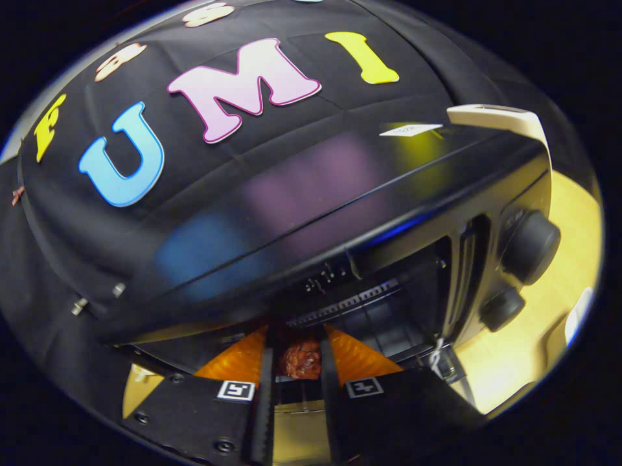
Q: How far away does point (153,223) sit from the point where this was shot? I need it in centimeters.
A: 50.8
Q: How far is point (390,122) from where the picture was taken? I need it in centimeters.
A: 50.8
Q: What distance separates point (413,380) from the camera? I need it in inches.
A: 2.2
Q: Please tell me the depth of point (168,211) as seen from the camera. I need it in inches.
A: 19.9
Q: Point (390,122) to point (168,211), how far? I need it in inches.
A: 27.9
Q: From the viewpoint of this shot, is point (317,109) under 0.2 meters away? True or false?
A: False.
